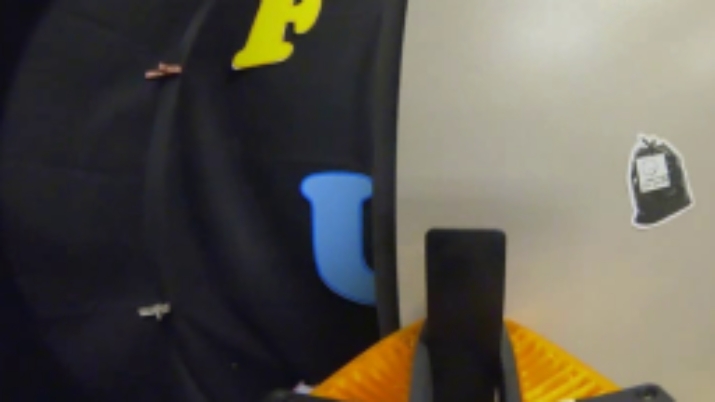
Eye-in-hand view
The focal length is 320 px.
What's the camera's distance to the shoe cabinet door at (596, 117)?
13.0 cm
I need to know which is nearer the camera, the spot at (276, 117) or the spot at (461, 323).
the spot at (461, 323)
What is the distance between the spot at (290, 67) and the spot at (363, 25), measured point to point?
20.9 cm
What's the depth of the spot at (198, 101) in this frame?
78.1 cm
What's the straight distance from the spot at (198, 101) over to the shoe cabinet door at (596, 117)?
91.2 cm
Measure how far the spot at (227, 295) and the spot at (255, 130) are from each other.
45.4 cm
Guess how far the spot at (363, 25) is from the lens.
68.2 cm
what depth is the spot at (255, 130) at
73.9 cm
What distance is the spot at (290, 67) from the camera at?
72.9 cm
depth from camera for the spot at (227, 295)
73.2 cm
